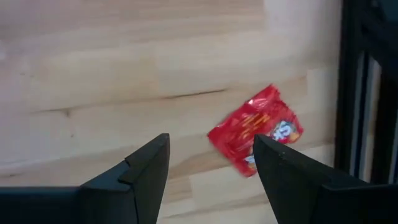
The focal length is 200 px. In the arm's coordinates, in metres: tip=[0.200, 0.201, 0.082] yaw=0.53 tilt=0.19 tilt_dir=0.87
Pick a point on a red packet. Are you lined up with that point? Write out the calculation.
Red packet: at (255, 129)
Where the gripper would land: (191, 104)
Gap right in the image ≈ 0.061 m
Gap up in the image ≈ -0.026 m
Image right, in the arm's axes = (cos(yaw), sin(yaw)) = (cos(0.53), sin(0.53)) = (0.863, 0.506)
Image up, in the arm's axes = (-sin(yaw), cos(yaw)) = (-0.506, 0.863)
Move = gap right * image right + gap up * image up = 0.061 * (0.863, 0.506) + (-0.026) * (-0.506, 0.863) = (0.066, 0.008) m
New position = tip + move = (0.200, 0.201) + (0.066, 0.008) = (0.266, 0.209) m
Distance to move = sqrt(0.066^2 + 0.008^2) = 0.066 m
Lined up (within 0.02 m)? 0.066 >= 0.02, so no
